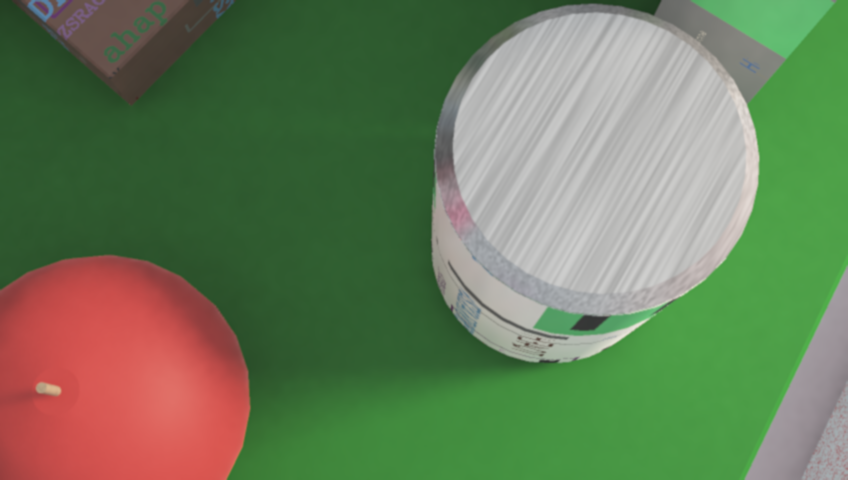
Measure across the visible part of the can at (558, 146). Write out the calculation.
Physical size ≈ 7.3 cm
Edge pixels: (485, 44), (669, 303)
Size in the image = sqrt((669 - 485)^2 + (303 - 44)^2) = 318 px
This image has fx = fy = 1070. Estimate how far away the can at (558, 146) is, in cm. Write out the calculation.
Depth = focal length * physical size / size in the image = 1070 * 7.3 / 318 = 24.6 cm
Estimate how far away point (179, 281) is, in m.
0.30
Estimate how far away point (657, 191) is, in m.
0.24
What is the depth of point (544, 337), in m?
0.28
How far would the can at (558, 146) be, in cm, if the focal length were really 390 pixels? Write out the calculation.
Depth = focal length * physical size / size in the image = 390 * 7.3 / 318 = 9.0 cm
